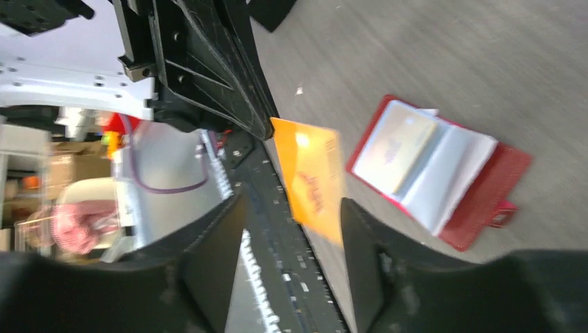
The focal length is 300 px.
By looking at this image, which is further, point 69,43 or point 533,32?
point 69,43

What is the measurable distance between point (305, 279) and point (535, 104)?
12.49 inches

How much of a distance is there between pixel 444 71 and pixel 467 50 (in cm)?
2.7

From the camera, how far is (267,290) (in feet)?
1.45

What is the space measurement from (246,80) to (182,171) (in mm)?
534

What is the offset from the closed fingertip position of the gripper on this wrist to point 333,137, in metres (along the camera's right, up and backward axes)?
(0.024, 0.033, -0.011)

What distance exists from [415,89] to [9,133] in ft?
14.01

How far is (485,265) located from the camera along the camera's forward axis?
0.04 metres

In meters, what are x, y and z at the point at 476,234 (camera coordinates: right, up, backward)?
(0.167, -0.061, -0.275)

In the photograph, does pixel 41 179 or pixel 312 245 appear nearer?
pixel 312 245

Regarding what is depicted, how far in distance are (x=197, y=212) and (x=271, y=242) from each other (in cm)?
22.1

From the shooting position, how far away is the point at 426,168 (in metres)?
0.30

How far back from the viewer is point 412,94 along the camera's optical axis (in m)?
0.33

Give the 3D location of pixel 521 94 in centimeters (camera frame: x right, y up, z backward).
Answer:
(20.2, 6.5, -26.6)

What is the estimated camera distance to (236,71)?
0.570 ft

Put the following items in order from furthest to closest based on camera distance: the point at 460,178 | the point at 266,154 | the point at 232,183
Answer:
the point at 232,183 > the point at 266,154 > the point at 460,178

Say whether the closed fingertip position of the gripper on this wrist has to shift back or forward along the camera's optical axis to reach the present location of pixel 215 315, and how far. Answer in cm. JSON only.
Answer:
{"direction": "back", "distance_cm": 4.1}

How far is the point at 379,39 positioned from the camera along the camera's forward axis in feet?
1.21

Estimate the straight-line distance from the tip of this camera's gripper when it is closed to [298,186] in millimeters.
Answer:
56

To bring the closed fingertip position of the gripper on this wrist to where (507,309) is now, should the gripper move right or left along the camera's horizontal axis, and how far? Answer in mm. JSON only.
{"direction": "right", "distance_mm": 32}

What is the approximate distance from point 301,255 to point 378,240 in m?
0.34

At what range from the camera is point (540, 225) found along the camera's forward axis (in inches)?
9.70

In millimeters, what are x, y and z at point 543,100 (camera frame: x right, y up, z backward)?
(213, 58, -255)

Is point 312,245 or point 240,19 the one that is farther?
point 312,245

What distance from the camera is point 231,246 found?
0.13 m

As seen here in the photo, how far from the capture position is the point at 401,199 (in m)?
0.32

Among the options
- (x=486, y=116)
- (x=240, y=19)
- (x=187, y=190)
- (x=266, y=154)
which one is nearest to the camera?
(x=240, y=19)
